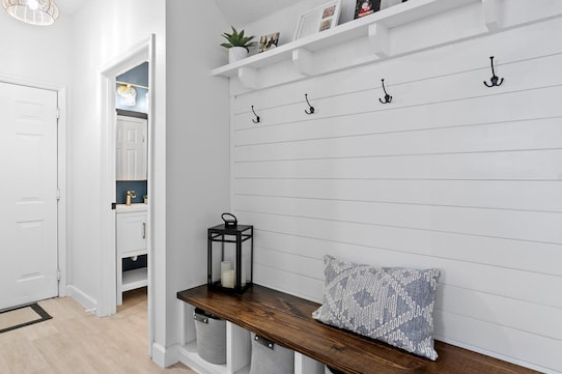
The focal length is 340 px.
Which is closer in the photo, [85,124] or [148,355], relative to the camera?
[148,355]

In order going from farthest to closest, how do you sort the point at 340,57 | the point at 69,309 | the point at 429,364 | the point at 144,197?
the point at 144,197
the point at 69,309
the point at 340,57
the point at 429,364

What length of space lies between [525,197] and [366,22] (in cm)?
103

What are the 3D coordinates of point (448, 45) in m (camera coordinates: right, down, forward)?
(0.76, -0.65, 1.60)

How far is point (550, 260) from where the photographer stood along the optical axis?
1393 mm

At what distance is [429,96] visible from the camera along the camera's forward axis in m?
1.66

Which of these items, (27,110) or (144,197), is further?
(144,197)

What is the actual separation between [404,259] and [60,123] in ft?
10.9

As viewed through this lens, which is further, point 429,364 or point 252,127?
point 252,127

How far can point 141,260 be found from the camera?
386 cm

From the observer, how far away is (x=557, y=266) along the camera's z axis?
54.3 inches

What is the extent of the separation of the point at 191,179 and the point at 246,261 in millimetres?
687

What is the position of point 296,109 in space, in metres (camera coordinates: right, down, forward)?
(0.09, -0.49, 2.18)

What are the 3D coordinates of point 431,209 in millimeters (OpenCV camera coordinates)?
(709, 106, 1672)

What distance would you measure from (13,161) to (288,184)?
261cm

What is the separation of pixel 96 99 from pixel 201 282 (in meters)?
1.84

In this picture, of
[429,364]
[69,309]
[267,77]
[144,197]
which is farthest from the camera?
[144,197]

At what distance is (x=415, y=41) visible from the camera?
1.66m

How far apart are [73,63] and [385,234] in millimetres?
3297

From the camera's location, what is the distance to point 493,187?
151cm

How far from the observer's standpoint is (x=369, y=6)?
70.5 inches

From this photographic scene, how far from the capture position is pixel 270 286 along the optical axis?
2346 millimetres

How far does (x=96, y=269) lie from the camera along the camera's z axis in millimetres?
2907
